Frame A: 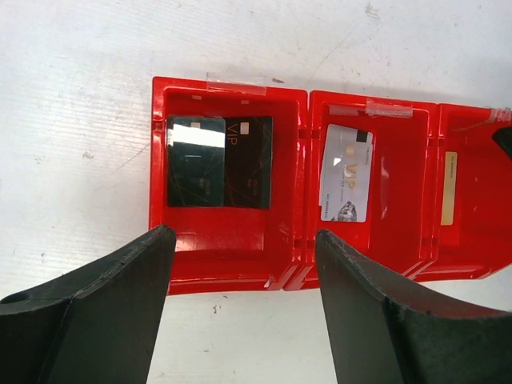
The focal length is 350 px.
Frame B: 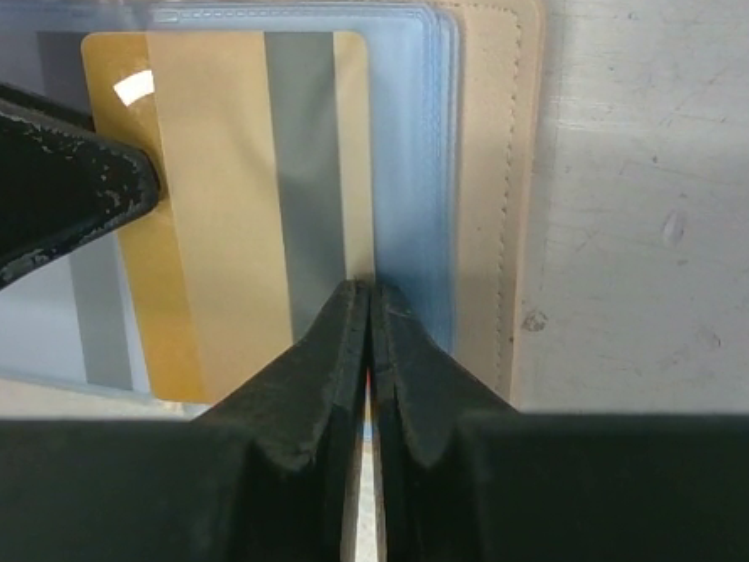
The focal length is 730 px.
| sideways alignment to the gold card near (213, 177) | Left by 3.0 cm |
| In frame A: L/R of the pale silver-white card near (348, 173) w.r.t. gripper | Right |
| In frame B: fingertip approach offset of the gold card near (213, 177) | 1.6 cm |
